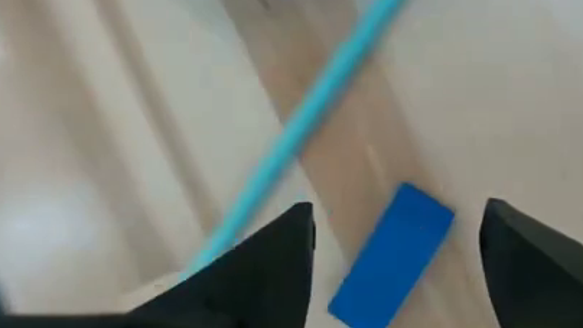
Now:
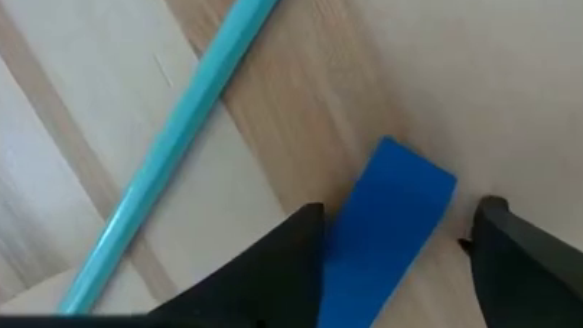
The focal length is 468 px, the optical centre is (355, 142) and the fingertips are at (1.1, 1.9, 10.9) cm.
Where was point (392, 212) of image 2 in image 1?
[412, 236]
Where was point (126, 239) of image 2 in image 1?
[228, 244]
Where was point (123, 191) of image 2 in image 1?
[225, 215]
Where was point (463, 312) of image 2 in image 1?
[464, 317]
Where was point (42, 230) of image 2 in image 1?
[163, 241]
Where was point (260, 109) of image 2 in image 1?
[324, 163]
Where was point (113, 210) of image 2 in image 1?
[214, 228]
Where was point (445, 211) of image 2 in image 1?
[446, 235]
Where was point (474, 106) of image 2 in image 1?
[472, 168]
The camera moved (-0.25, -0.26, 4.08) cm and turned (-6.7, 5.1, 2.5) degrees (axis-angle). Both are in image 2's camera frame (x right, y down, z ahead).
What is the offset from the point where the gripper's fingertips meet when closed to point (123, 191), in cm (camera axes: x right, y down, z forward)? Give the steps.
In image 1: (225, 215)
Lens distortion: small
With the camera's turn undone = (225, 215) rotated by (6.7, -5.1, -2.5) degrees = (183, 168)
Parallax in x = 183 - 123 = 60 px
Pixels from centre = 183 - 355 = -172 px
Depth = (focal length * move right - pixels from centre * move ahead) / parallax = (468 * (-0.25) - (-172) * 4.08) / 60 = (-117 - (-701.76)) / 60 = 584.76 / 60 = 9.7 cm
Right of the camera = (x - centre x) * depth / focal length = (123 - 355) * 9.7 / 468 = -4.8 cm
Down from the camera = (y - centre y) * depth / focal length = (191 - 142) * 9.7 / 468 = 1.0 cm
From the fingertips = (right, down, depth) - fingertips = (-4.8, 1.0, 9.7) - (1.1, 1.9, 10.9) = (-5.9, -0.9, -1.2) cm
Between the fingers? no
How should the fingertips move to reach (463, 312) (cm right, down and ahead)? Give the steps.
In image 1: (464, 317)
Lens distortion: small
With the camera's turn undone = (464, 317) rotated by (6.7, -5.1, -2.5) degrees = (424, 251)
Parallax in y = 251 - 312 = -61 px
Pixels from centre = 251 - 142 = 109 px
Depth = (focal length * move down - pixels from centre * move ahead) / parallax = (468 * (-0.26) - 109 * 4.08) / (-61) = (-121.68 - 444.72) / (-61) = -566.4 / (-61) = 9.3 cm
Right of the camera = (x - centre x) * depth / focal length = (463 - 355) * 9.3 / 468 = 2.1 cm
Down from the camera = (y - centre y) * depth / focal length = (312 - 142) * 9.3 / 468 = 3.4 cm
From the fingertips = (right, down, depth) - fingertips = (2.1, 3.4, 9.3) - (1.1, 1.9, 10.9) = (1.0, 1.5, -1.6) cm
Between the fingers? yes
